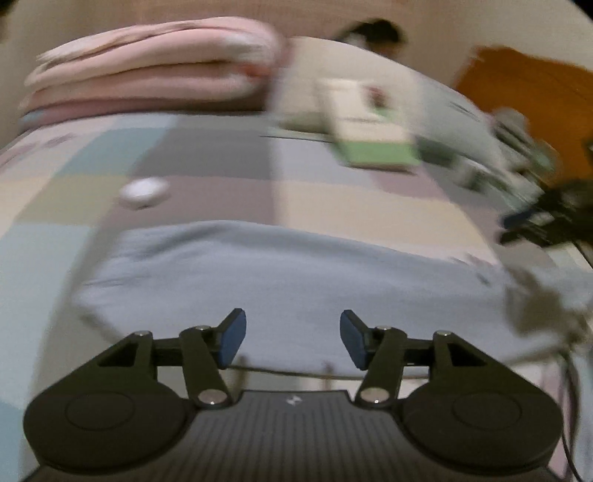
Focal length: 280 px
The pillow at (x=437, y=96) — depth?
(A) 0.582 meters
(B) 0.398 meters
A
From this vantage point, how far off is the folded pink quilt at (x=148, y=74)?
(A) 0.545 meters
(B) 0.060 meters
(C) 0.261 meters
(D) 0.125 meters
A
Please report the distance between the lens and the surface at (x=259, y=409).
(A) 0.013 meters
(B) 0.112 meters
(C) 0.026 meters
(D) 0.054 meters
D
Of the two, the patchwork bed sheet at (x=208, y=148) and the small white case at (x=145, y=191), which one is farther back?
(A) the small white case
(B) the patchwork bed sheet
B
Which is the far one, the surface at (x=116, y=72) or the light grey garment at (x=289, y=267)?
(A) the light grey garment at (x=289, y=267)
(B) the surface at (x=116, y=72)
B
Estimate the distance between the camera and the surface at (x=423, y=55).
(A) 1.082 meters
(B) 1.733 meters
B
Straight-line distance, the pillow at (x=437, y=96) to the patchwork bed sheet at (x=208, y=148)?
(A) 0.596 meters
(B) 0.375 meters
A
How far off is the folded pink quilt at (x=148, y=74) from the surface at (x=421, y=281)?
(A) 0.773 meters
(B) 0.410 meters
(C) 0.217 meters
A
